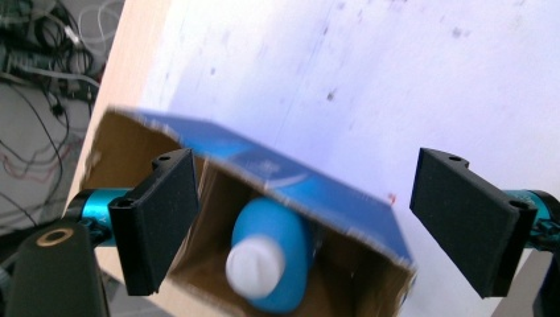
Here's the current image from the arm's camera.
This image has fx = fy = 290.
i need the depth for the point at (167, 288)
Answer:
41.3 cm.
Say how far the point at (230, 214) is from the point at (23, 28).
Answer:
160.3 cm.
Estimate how far from the lens the point at (194, 246) is.
Answer:
23.7 cm.
Which sits in front relative to the camera, the point at (245, 124) or the point at (23, 28)?
Answer:
The point at (245, 124).
Using depth, how far is the point at (194, 246) from the point at (493, 81)?
Answer:
33.1 cm.
what is distance between the point at (167, 288) and the point at (254, 167)
Answer:
30.0 cm.
